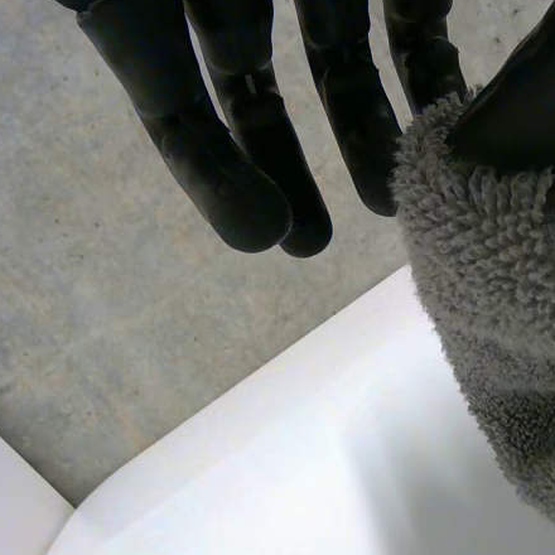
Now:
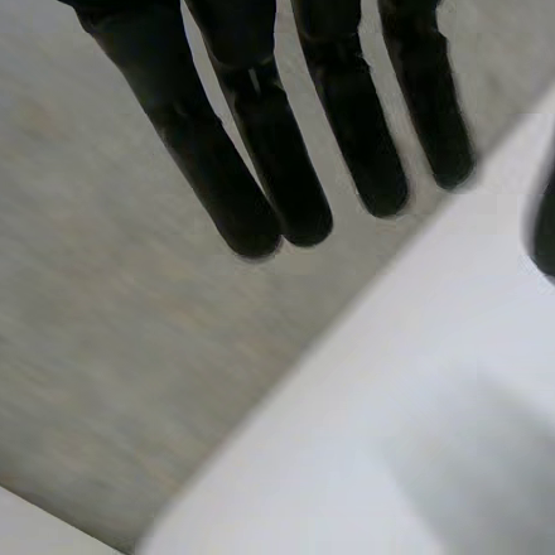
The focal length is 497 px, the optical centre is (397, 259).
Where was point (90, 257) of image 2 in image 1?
[99, 157]
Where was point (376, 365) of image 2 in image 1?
[387, 341]
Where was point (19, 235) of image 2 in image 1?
[29, 115]
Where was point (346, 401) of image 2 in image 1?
[339, 377]
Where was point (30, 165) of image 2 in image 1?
[56, 40]
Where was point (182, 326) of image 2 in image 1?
[184, 257]
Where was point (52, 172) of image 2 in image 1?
[77, 52]
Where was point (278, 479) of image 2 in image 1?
[234, 455]
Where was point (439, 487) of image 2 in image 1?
[416, 513]
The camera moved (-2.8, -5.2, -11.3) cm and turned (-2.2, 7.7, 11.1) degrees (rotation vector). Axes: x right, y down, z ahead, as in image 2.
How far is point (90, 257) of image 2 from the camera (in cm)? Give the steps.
In image 1: (99, 157)
Lens distortion: small
With the camera's turn undone = (99, 157) rotated by (2.2, -7.7, -11.1) degrees = (-21, 199)
Parallax in x = -21 - 90 = -111 px
Pixels from centre = -21 - 397 = -418 px
Depth = (focal length · move right - pixels from centre · move ahead) / parallax = (497 · (-2.8) - (-418) · (-11.3)) / (-111) = (-1391.6 - 4723.4) / (-111) = -6115 / (-111) = 55.1 cm
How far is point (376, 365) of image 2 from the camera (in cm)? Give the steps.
In image 1: (387, 341)
Lens distortion: small
With the camera's turn undone = (387, 341) rotated by (2.2, -7.7, -11.1) degrees = (335, 329)
Parallax in x = 335 - 376 = -41 px
Pixels from centre = 335 - 397 = -62 px
Depth = (focal length · move right - pixels from centre · move ahead) / parallax = (497 · (-2.8) - (-62) · (-11.3)) / (-41) = (-1391.6 - 700.6) / (-41) = -2092.2 / (-41) = 51.0 cm
